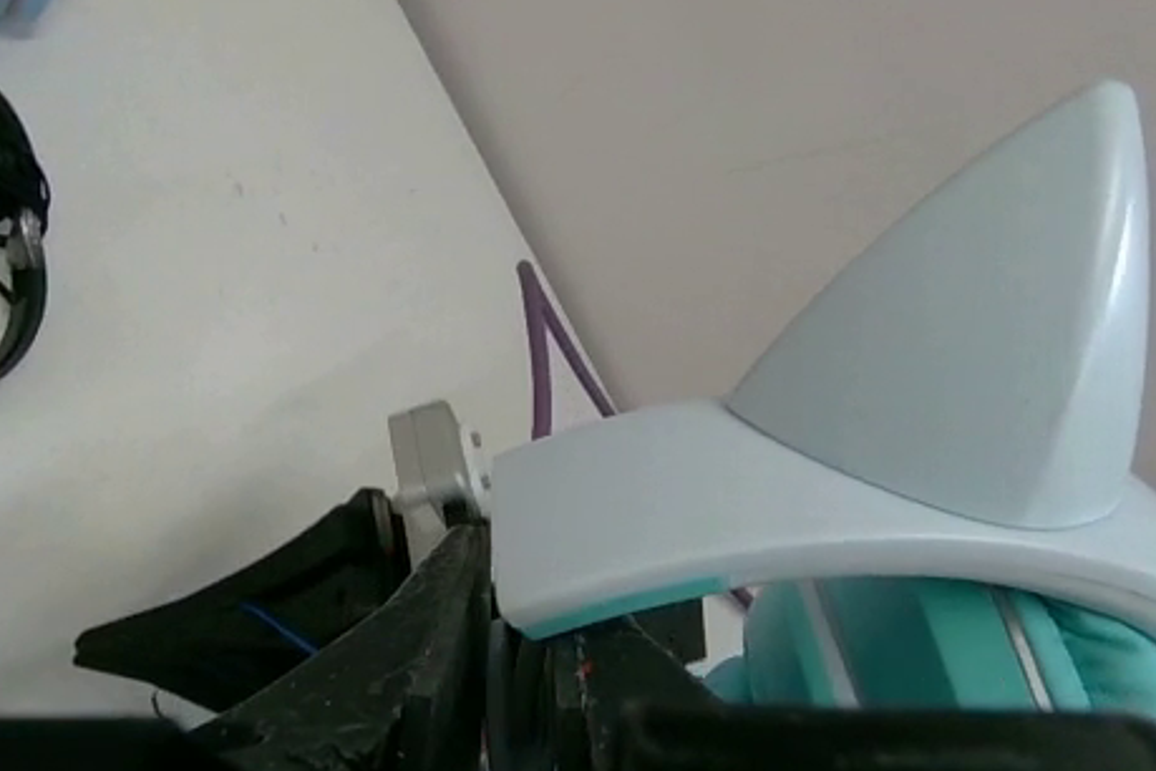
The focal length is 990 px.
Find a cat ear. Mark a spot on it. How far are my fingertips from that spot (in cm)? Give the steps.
Where the fingertips would meet: at (521, 555), depth: about 14.9 cm
Cat ear: at (960, 371), depth: about 10.1 cm
Forward = object depth - fingertip depth = 10.1 - 14.9 = -4.8 cm
Right of the fingertips: about 4.7 cm
Down from the fingertips: about -2.4 cm
Straight-line distance = sqrt(forward^2 + right^2 + down^2) = sqrt((-4.8)^2 + 4.7^2 + (-2.4)^2) = 7.1 cm
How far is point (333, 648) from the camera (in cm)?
9.9
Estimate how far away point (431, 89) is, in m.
0.872
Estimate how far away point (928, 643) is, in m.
0.114
